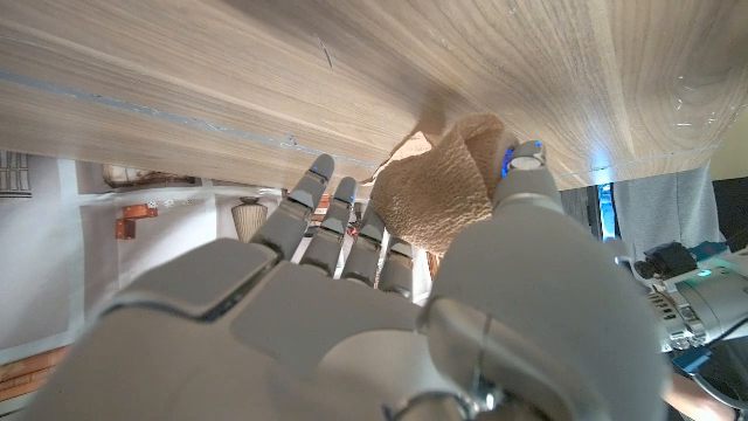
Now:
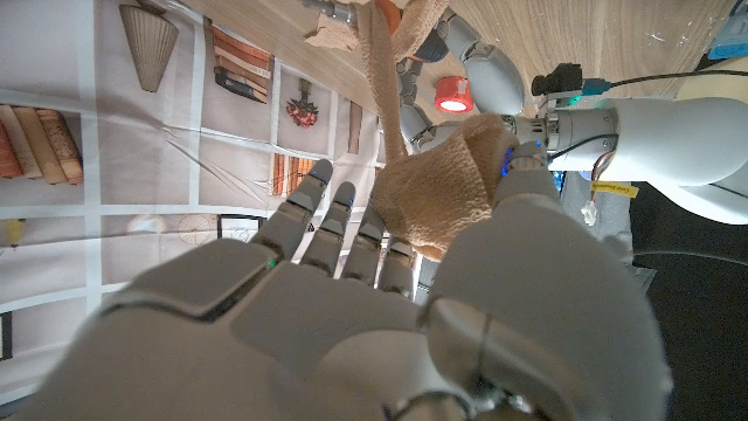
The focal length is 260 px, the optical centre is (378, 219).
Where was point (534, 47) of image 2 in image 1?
[566, 149]
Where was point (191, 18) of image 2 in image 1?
[274, 194]
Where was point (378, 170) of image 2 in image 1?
[429, 253]
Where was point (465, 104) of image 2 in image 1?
hidden
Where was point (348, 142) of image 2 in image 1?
hidden
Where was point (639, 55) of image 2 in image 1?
[671, 134]
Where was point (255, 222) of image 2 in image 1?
hidden
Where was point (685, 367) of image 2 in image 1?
out of view
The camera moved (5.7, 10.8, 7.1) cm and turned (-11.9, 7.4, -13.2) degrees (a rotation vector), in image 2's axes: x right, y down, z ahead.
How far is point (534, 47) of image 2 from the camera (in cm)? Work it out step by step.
In image 1: (566, 149)
Lens distortion: small, but non-square pixels can throw off triangulation
Depth ~ 40.2 cm
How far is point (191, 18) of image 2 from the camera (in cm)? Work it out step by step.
In image 1: (274, 194)
Lens distortion: small, but non-square pixels can throw off triangulation
Depth ~ 49.0 cm
